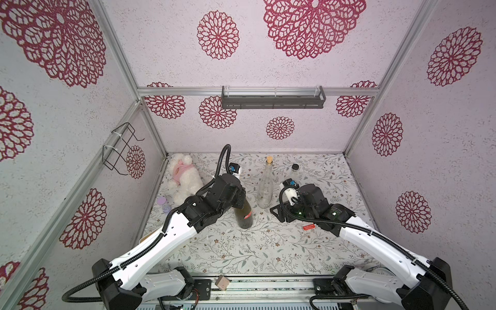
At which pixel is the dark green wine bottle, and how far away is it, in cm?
(244, 217), 80.8 cm
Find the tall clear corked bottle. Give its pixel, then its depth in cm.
(263, 201), 102.2 cm
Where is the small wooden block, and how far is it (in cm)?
(223, 283), 75.4 cm
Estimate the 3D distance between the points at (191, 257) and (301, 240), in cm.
49.7
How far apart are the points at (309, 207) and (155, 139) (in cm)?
96.9
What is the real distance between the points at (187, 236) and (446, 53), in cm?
101.2
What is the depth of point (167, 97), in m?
0.99
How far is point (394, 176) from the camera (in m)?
0.89
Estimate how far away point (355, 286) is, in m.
0.62
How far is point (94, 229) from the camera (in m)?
0.71
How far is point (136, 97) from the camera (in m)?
0.95
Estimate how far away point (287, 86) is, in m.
0.94
